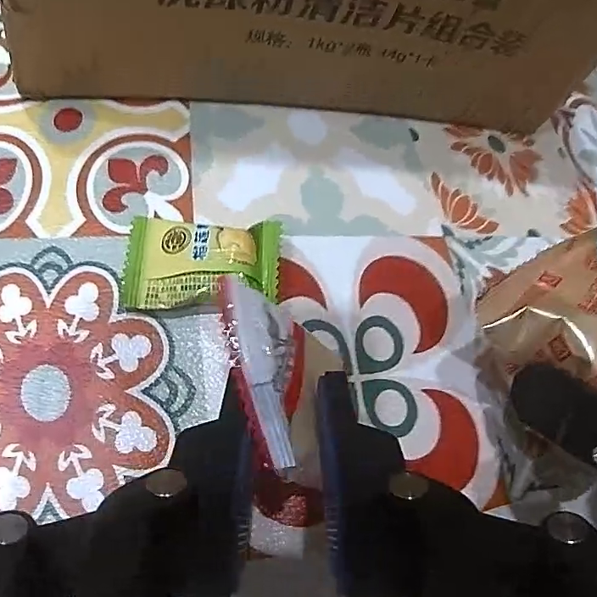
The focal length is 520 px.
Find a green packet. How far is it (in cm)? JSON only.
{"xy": [176, 261], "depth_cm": 14.8}
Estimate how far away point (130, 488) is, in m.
0.078
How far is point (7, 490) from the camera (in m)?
0.114
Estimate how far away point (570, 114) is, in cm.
25.2
